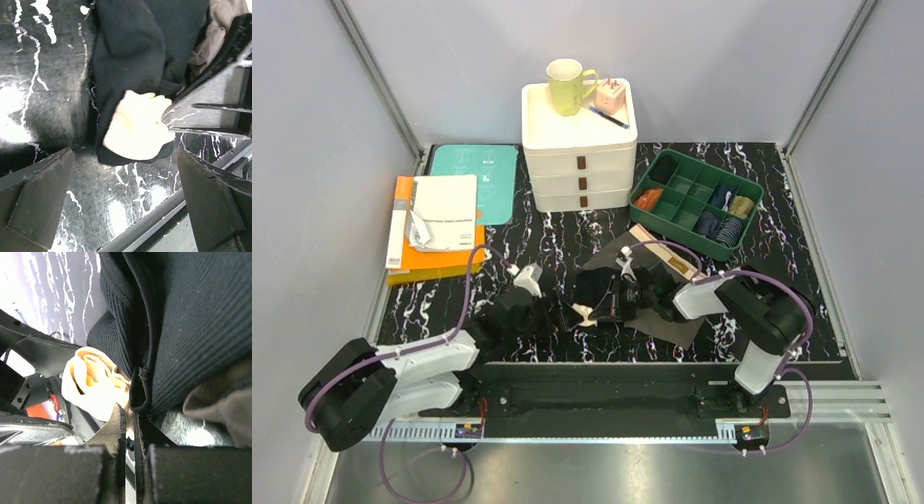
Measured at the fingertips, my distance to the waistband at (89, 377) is 36 millimeters.
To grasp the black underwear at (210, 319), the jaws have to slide right.
